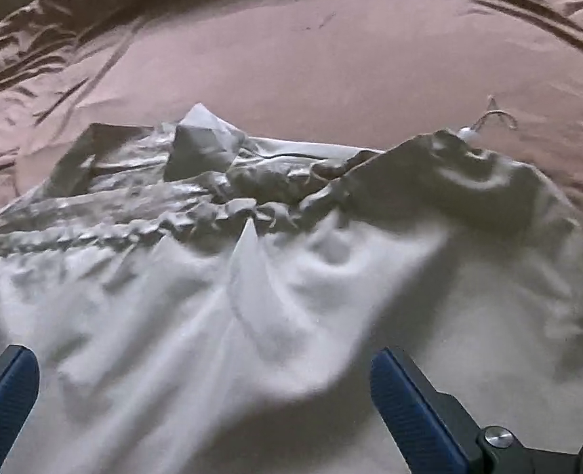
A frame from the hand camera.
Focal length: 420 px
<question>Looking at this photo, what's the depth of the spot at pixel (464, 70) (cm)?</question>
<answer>The camera is 46.6 cm from the spot at pixel (464, 70).</answer>
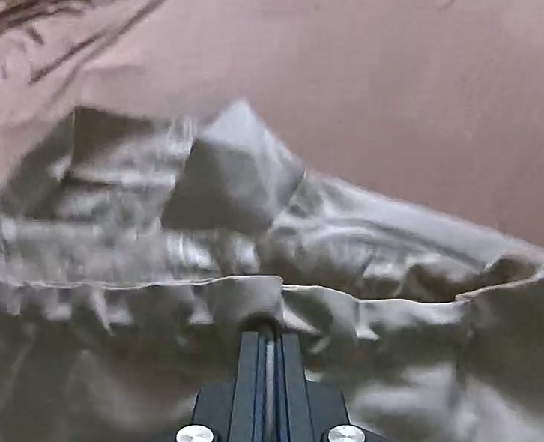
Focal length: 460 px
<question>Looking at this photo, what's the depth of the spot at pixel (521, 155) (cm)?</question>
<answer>The camera is 31.7 cm from the spot at pixel (521, 155).</answer>
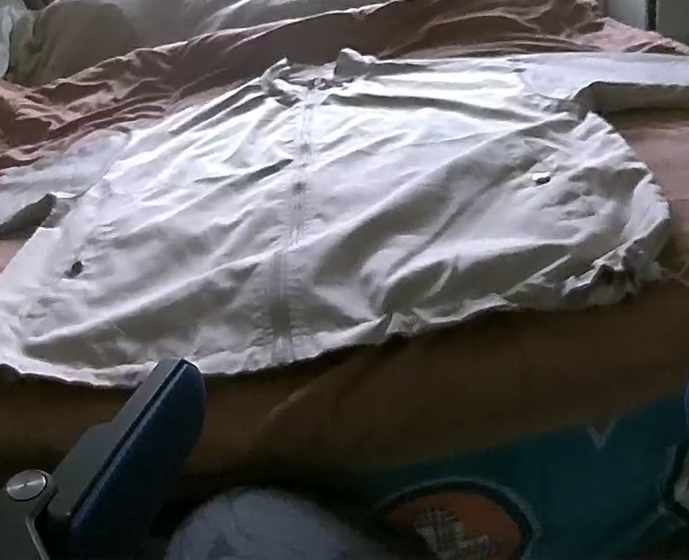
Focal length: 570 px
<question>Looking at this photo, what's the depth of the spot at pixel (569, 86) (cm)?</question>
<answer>The camera is 74.0 cm from the spot at pixel (569, 86).</answer>
